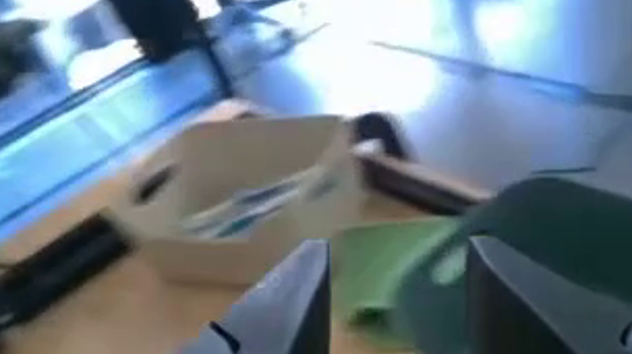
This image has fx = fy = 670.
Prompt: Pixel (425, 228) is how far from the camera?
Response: About 51.7cm.

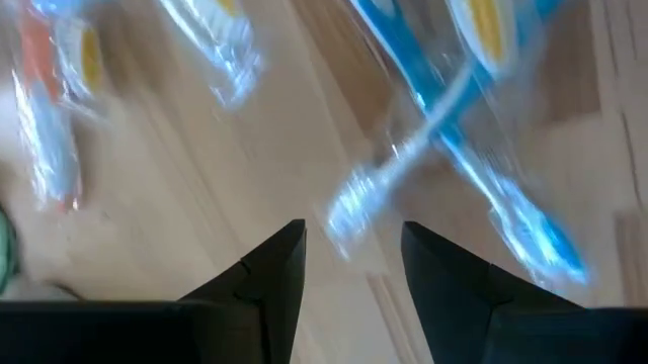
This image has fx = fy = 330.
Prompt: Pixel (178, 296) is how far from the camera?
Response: About 18.3cm.

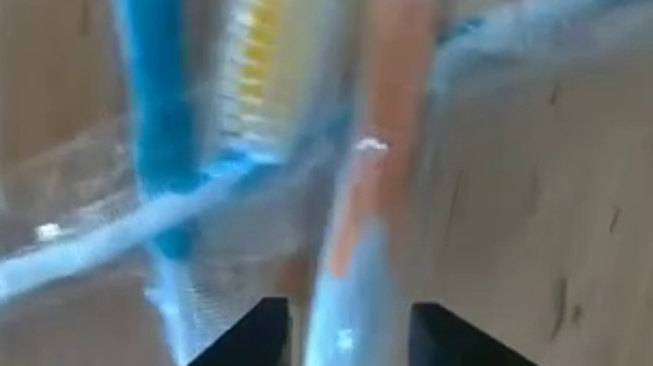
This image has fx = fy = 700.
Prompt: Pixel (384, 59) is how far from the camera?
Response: About 12.9cm.

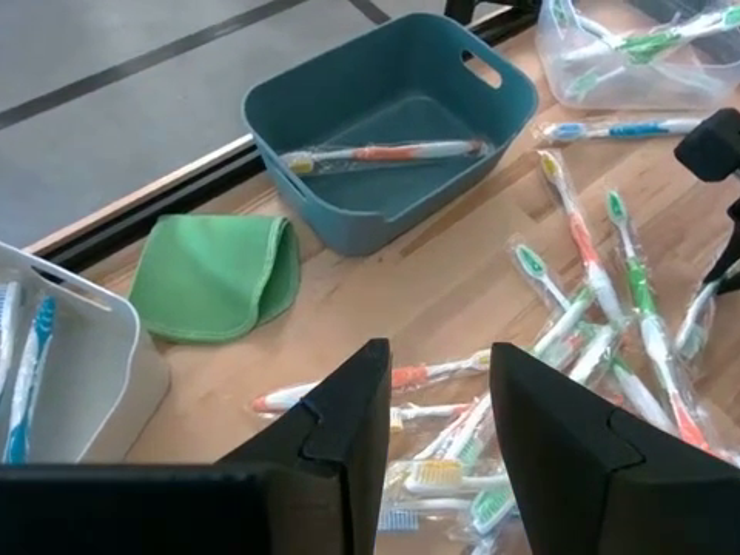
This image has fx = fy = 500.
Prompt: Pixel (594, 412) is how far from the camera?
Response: About 6.9cm.

